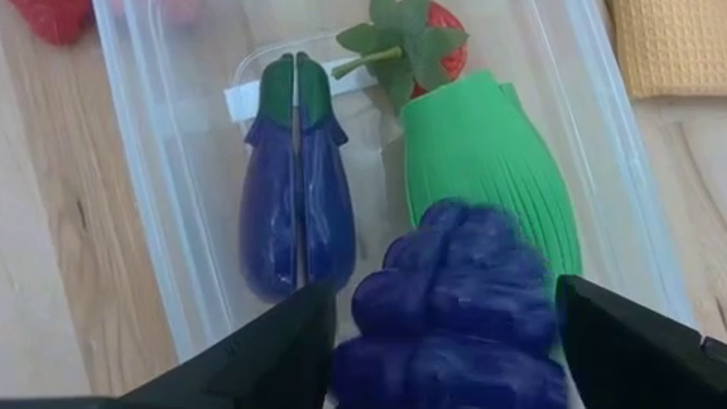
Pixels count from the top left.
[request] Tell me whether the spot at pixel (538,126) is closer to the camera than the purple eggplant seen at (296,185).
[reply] no
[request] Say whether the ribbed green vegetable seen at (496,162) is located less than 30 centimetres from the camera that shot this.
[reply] yes
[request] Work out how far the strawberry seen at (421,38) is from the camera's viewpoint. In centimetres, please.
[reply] ~14.6 centimetres
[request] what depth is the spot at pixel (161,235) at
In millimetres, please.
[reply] ~113 millimetres
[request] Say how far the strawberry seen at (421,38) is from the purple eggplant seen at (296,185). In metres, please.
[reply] ~0.058 metres
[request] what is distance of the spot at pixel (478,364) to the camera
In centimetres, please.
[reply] ~7.1 centimetres
